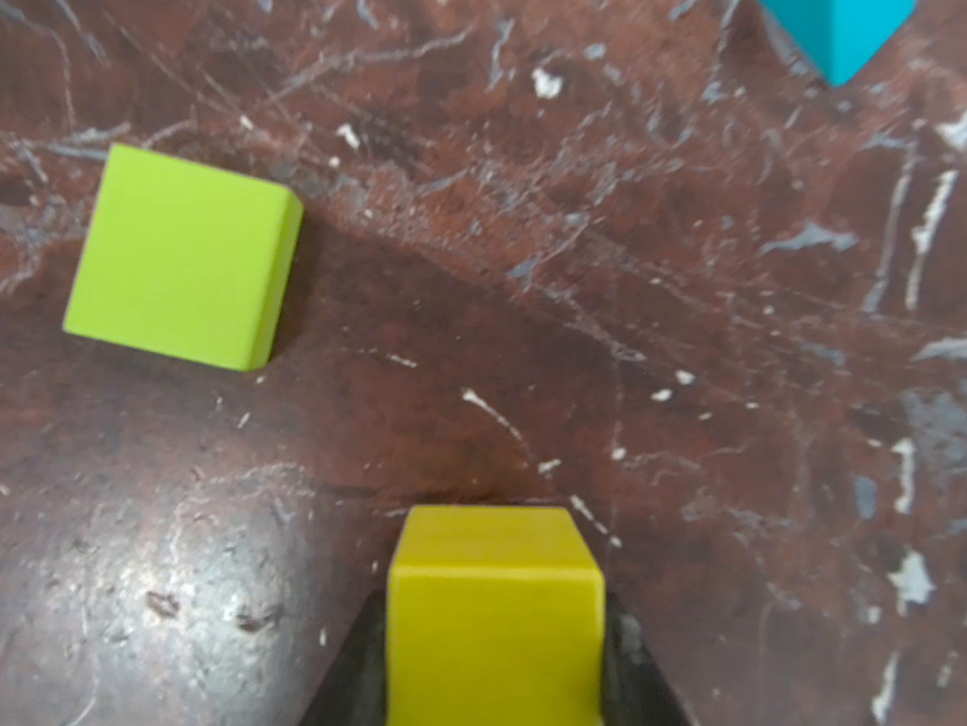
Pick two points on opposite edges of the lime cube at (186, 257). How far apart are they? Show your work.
Physical span ≈ 3.0 cm
Endpoints: (163, 353), (209, 167)
Span in the image = √((209 − 163)² + (353 − 167)²) = 192 px
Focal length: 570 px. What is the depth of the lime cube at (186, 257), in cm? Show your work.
Distance from the camera = focal length × physical span ÷ span in the image = 570 × 3.0 ÷ 192 = 8.9 cm
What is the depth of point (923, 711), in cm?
12.3
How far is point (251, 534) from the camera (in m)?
0.109
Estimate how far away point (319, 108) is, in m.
0.115
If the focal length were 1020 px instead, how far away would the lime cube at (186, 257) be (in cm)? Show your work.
Distance from the camera = focal length × physical span ÷ span in the image = 1020 × 3.0 ÷ 192 = 15.9 cm
